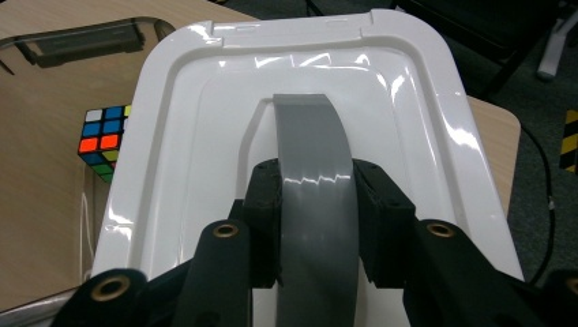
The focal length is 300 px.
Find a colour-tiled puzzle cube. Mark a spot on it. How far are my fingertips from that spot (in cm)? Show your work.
Where the fingertips would meet: pixel (311, 180), depth ≈ 11.2 cm
Colour-tiled puzzle cube: pixel (105, 120), depth ≈ 28.9 cm
Forward = object depth − fingertip depth = 28.9 − 11.2 = 17.7 cm
Right of the fingertips ≈ -18.8 cm
Down from the fingertips ≈ -4.8 cm
Straight-line distance = √(forward² + right² + down²) = √(17.7² + (-18.8)² + (-4.8)²) = 26.3 cm
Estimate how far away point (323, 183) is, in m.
0.089
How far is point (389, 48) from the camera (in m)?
0.203
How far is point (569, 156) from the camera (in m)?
1.113
